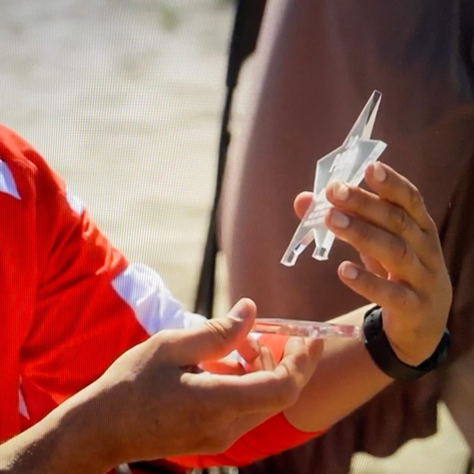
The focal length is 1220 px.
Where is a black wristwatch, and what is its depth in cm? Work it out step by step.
Position in the image: (389, 355)
Endpoints: (364, 334), (436, 368)
Span in pixels = √((436 - 364)² + (368 - 334)²) = 80 px
Actual span ≈ 6.3 cm
Distance = focal length × actual span / span in pixels = 1220 × 6.3 / 80 = 96.1 cm
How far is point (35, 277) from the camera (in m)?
0.968
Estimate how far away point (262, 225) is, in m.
1.059
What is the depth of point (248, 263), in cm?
107.6
